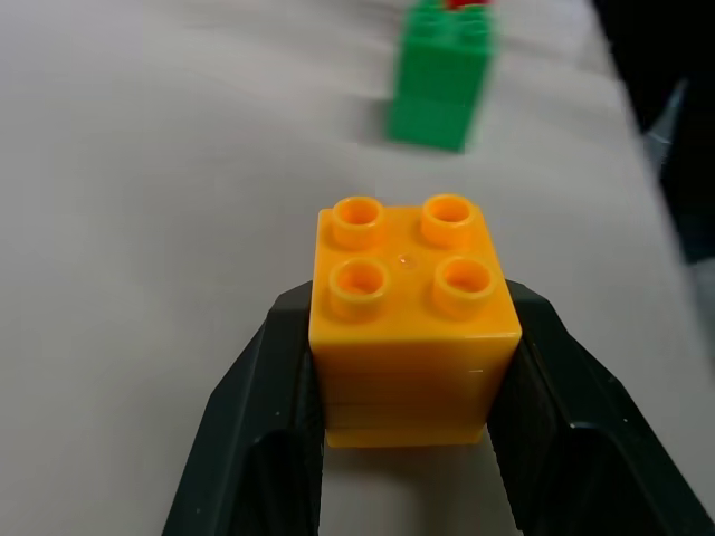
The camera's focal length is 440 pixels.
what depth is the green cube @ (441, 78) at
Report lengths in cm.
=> 13.9 centimeters.
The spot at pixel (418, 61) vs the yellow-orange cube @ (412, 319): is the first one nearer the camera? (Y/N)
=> N.
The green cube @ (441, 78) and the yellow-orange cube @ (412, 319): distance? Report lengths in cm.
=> 10.1 centimeters.
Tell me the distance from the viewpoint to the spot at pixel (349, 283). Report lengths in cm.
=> 7.1 centimeters.
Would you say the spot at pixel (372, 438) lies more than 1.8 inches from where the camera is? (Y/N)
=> Y.
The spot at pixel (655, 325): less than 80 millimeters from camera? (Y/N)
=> N.
